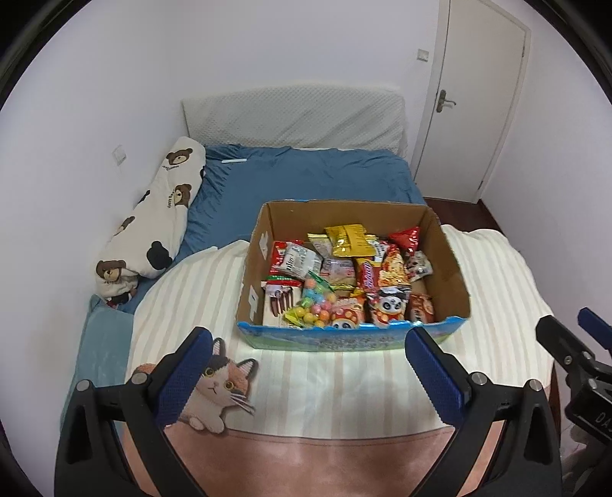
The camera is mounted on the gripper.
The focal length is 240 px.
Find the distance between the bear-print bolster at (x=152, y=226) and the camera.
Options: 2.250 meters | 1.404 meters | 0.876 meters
0.876 meters
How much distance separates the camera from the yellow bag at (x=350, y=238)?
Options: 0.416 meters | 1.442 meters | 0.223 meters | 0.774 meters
0.416 meters
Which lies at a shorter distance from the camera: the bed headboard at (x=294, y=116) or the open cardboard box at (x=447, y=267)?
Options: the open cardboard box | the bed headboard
the open cardboard box
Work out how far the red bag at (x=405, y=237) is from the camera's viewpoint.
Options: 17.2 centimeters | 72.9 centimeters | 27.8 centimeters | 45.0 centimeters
45.0 centimeters
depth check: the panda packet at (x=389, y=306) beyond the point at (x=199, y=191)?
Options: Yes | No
No
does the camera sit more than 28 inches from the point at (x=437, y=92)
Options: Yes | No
Yes
